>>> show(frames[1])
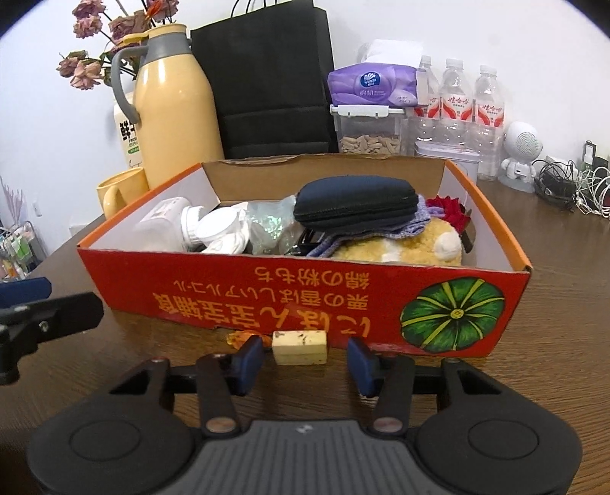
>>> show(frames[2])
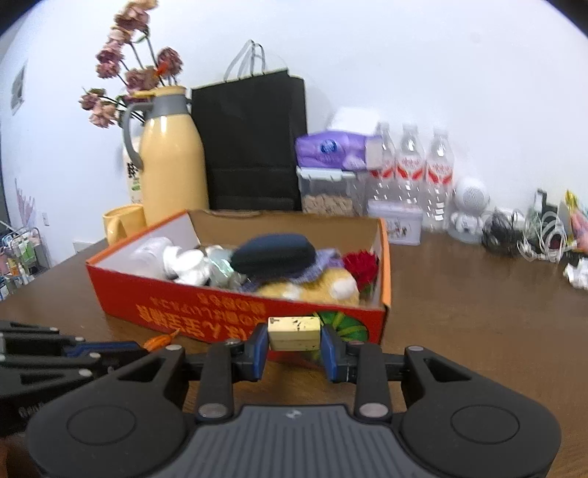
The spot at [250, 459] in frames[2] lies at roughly 4.1 cm from the camera.
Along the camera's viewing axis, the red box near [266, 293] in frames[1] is 15.8 cm out.
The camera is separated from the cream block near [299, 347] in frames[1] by 15.7 cm.
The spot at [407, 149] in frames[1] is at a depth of 41.1 cm.
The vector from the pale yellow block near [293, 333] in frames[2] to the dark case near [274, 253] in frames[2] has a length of 9.4 cm.
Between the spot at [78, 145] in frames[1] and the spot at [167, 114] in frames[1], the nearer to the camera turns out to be the spot at [167, 114] in frames[1].
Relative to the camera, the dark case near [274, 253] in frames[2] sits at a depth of 21.9 cm.
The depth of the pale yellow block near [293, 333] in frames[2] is 13.8 cm.
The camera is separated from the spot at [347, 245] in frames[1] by 17.1 cm.
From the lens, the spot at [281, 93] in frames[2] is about 44.3 cm away.
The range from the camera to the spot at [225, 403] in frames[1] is 6.5 cm.
